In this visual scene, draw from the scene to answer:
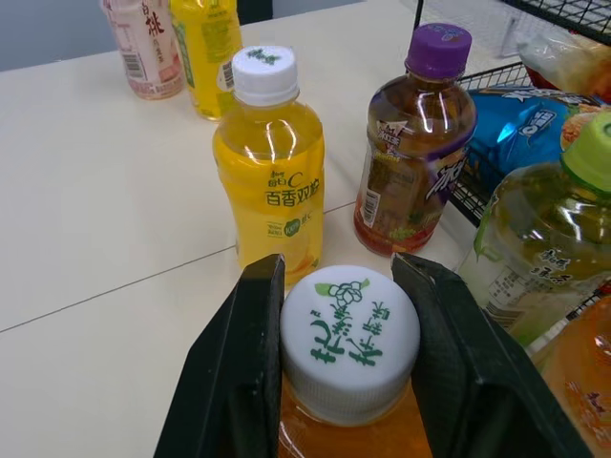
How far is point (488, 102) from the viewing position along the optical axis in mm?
285

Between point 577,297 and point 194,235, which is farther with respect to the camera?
point 194,235

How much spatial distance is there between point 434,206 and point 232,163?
0.136 metres

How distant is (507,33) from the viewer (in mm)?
471

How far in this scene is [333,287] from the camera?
0.085 meters

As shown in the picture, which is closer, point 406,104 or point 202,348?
point 202,348

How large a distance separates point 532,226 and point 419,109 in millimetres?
86

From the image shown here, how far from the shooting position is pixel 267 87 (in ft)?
0.554

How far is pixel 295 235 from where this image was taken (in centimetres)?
22.4

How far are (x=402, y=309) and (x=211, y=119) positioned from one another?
37.3 cm

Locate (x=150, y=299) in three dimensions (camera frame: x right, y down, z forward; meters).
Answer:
(-0.111, 0.049, 0.266)

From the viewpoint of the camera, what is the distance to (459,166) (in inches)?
8.93

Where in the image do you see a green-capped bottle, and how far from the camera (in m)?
(535, 238), 0.156 m

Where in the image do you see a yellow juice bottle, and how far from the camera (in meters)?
(270, 181), 0.188 meters

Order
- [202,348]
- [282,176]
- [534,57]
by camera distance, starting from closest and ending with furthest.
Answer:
[202,348] < [282,176] < [534,57]

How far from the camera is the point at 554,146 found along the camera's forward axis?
24.1 centimetres

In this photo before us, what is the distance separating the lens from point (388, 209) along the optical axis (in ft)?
0.827

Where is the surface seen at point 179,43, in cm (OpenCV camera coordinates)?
(-11.9, -17.5, 35.0)

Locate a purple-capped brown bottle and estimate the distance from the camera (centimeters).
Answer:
(416, 142), 20.7 centimeters

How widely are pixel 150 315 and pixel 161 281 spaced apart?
0.028 m
